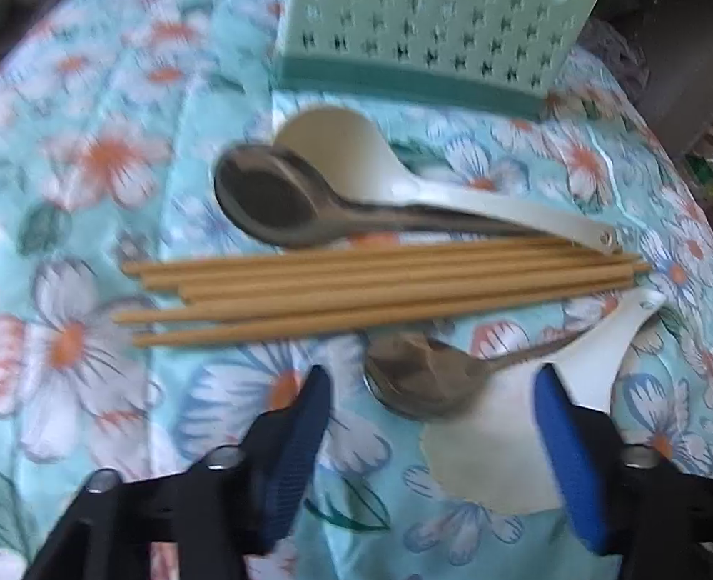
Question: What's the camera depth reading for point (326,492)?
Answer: 12.6 cm

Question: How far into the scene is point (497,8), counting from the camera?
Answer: 20.4 cm

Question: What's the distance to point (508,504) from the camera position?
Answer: 13.0 cm

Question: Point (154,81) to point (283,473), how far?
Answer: 22.2 cm

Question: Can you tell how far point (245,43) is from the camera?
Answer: 25.1 cm

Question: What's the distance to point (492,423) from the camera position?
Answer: 15.2 cm

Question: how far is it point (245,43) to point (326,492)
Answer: 26.2 cm

